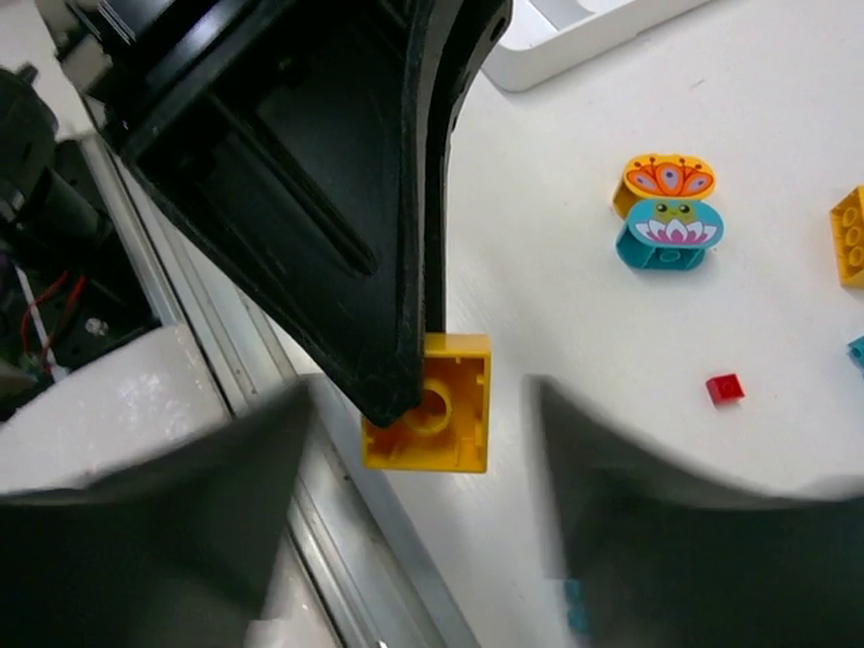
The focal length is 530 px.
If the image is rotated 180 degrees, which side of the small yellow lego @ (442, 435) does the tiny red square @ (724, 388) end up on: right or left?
left

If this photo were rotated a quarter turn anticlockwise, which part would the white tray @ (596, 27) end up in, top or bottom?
top

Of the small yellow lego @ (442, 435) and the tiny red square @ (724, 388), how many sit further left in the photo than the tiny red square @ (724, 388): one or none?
one

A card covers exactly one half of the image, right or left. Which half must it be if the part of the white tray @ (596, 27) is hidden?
right

